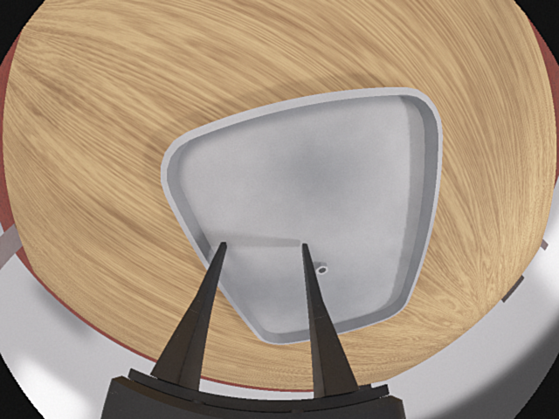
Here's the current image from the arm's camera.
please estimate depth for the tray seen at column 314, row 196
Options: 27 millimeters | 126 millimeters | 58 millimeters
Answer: 126 millimeters
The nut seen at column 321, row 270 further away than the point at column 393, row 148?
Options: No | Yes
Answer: Yes
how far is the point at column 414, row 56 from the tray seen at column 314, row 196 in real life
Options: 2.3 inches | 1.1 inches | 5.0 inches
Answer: 5.0 inches
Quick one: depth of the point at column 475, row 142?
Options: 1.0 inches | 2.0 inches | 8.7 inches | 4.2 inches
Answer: 4.2 inches
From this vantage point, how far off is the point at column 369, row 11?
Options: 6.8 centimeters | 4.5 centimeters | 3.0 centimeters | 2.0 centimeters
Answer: 6.8 centimeters
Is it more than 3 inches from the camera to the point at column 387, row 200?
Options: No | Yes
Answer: Yes
